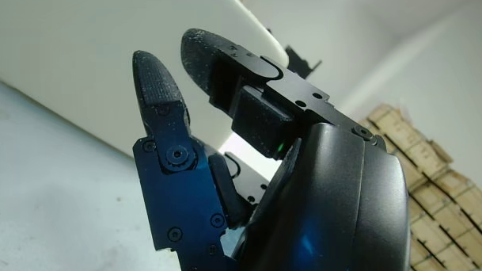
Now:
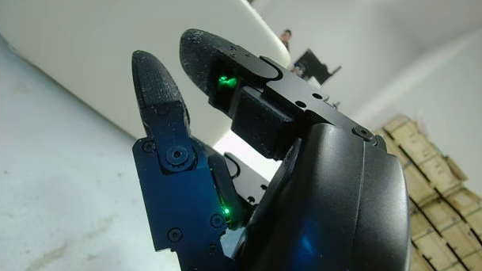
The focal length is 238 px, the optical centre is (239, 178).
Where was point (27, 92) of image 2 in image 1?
[9, 119]
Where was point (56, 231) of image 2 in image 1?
out of view
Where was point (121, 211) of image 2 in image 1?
[125, 239]
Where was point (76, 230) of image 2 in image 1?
[79, 269]
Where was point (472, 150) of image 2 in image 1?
[455, 132]
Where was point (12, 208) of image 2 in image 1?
[6, 254]
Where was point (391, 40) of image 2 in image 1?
[367, 31]
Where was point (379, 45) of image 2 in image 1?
[356, 37]
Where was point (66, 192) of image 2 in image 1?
[63, 227]
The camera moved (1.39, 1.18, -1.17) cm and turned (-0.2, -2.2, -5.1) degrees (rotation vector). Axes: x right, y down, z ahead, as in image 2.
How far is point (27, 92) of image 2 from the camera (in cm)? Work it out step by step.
In image 1: (9, 119)
Lens distortion: too large to triangulate
Estimated depth ≈ 20.6 cm
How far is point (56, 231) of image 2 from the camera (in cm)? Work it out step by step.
In image 1: out of view, so can't triangulate
Estimated depth ≈ 15.7 cm
